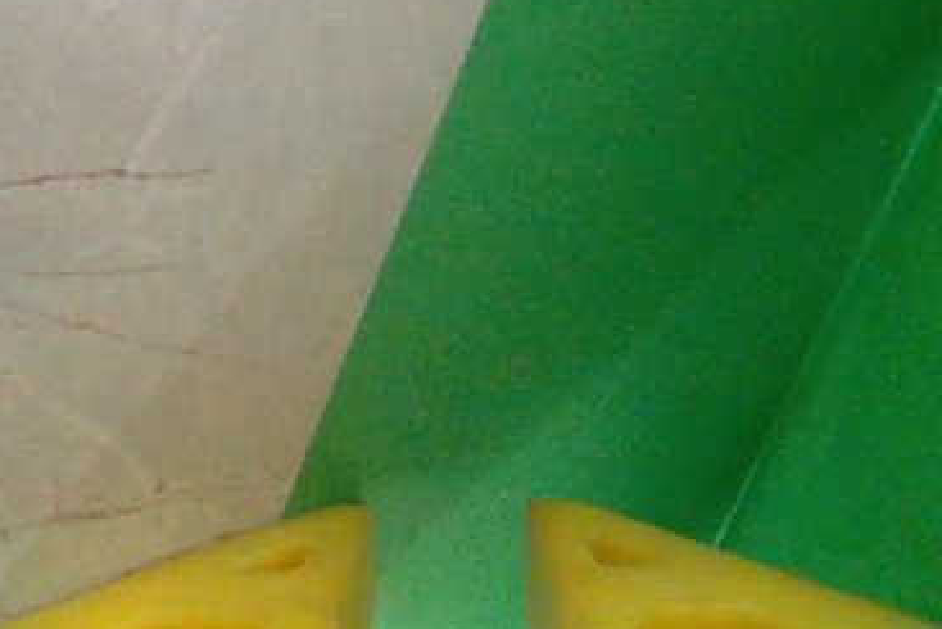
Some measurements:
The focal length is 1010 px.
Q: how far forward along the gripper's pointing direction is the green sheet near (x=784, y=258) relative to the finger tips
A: 4 centimeters
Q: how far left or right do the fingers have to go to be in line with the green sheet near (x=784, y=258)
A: 4 centimeters to the right
